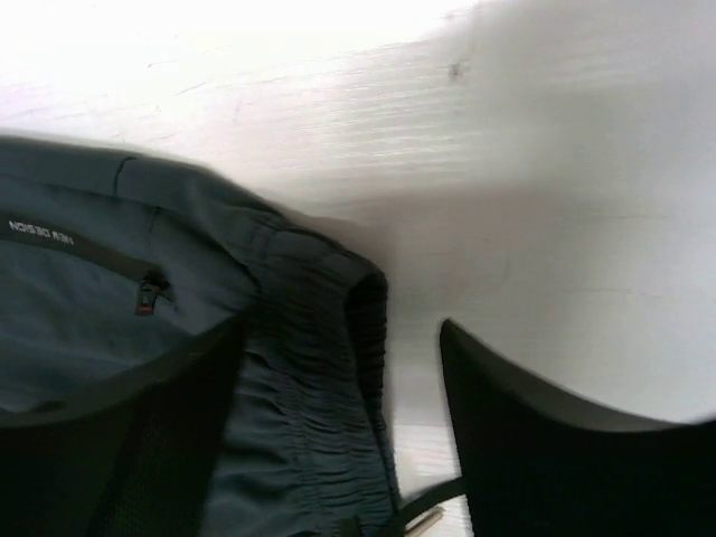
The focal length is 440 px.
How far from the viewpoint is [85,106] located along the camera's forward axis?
0.475ft

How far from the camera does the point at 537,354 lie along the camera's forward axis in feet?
0.489

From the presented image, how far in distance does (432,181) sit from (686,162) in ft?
0.209

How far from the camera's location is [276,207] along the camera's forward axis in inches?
5.74

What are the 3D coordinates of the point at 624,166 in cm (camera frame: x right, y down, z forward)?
(6.9, -2.8, 11.3)

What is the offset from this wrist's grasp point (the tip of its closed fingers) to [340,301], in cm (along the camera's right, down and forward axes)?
(0.1, -0.8, -0.9)

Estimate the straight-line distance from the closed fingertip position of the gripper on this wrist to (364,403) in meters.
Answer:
0.040

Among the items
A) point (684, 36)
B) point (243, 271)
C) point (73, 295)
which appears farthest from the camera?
point (73, 295)

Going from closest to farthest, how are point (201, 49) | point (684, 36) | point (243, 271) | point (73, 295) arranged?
point (684, 36) → point (201, 49) → point (243, 271) → point (73, 295)

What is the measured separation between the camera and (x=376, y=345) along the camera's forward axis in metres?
0.157

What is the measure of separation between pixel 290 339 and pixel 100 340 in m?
0.092

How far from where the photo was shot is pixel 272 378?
0.560 ft

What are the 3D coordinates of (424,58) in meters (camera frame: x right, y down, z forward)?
(0.017, -0.056, 0.112)

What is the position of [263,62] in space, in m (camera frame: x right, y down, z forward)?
(-0.027, -0.060, 0.123)

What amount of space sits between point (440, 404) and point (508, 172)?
0.312 feet

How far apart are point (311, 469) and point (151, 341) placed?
0.089m

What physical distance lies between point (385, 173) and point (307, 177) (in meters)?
0.025

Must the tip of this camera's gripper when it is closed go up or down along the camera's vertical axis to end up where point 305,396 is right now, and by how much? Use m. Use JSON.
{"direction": "down", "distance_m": 0.031}

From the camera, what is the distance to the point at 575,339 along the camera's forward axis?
14.3 cm

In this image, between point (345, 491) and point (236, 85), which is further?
point (345, 491)

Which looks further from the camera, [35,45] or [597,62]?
[35,45]

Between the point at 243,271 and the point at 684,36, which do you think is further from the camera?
the point at 243,271

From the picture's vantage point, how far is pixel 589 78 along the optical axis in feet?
0.345

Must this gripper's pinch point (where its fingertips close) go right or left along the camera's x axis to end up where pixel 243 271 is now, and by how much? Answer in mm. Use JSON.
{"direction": "left", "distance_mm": 33}

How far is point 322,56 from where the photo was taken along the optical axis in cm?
11.8

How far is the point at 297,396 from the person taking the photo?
172 millimetres

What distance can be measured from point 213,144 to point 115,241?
0.055m
